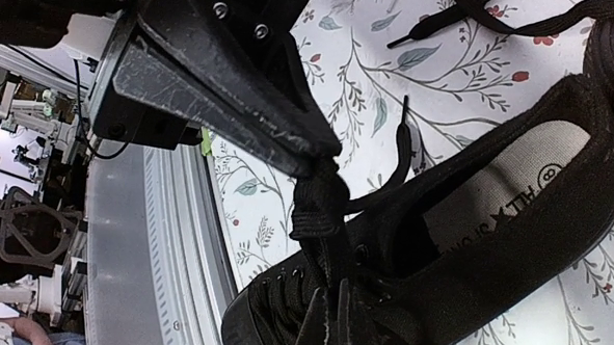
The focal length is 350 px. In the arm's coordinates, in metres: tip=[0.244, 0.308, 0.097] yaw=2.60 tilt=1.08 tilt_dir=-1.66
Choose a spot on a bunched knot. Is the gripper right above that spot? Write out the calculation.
Bunched knot: at (322, 205)
Spot straight below the gripper: (401, 296)
Error right in the image: about 0.010 m, after correcting for the viewing angle (in raw pixels, the point is left of the landing spot)
Error up in the image: about 0.025 m
Image right, in the arm's axes = (cos(yaw), sin(yaw)) = (cos(2.60), sin(2.60)) = (-0.857, 0.516)
Image up, in the arm's axes = (-sin(yaw), cos(yaw)) = (-0.516, -0.857)
Move = error right * image right + error up * image up = 0.010 * (-0.857, 0.516) + 0.025 * (-0.516, -0.857) = (-0.021, -0.016) m
Goal = tip + move = (0.244, 0.308) + (-0.021, -0.016) = (0.223, 0.292) m
Distance to move = sqrt((-0.021)^2 + (-0.016)^2) = 0.026 m
Lined up (within 0.02 m)? 0.026 >= 0.02, so no
